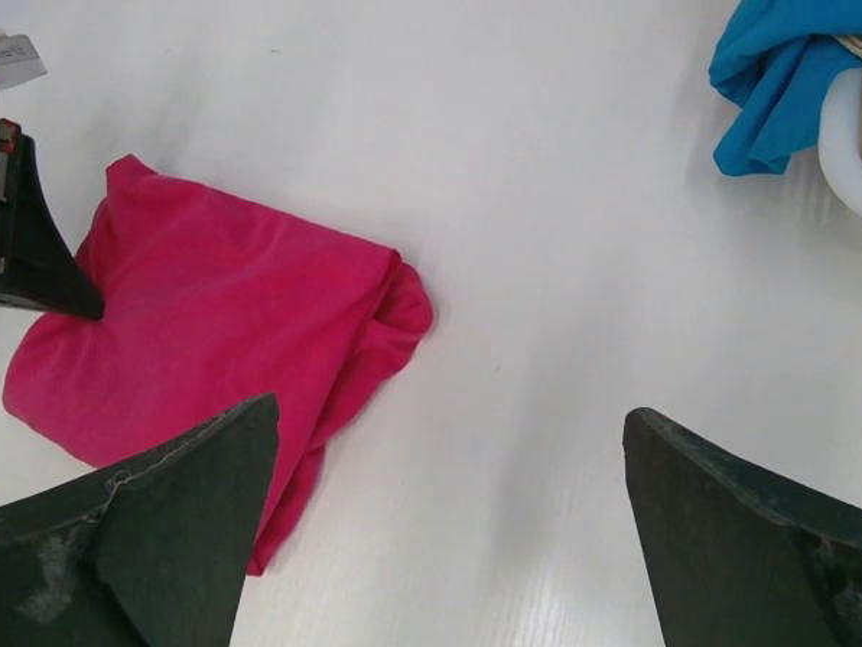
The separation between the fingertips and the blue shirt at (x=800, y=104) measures 22 cm.
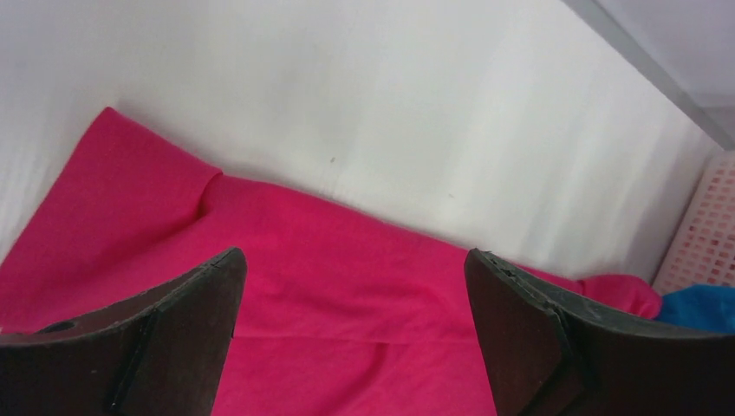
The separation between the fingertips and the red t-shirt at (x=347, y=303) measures 13 cm.
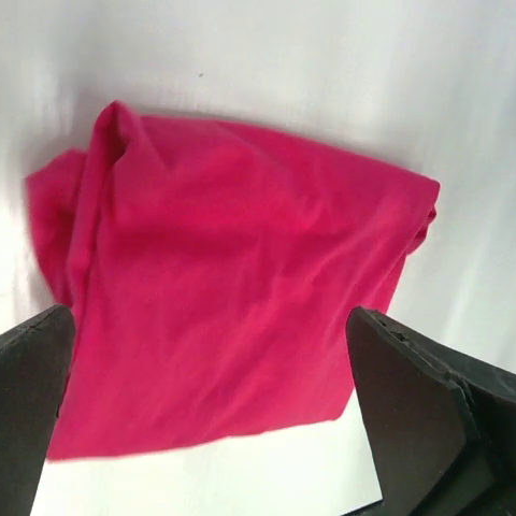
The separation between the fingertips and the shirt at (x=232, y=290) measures 12 cm.
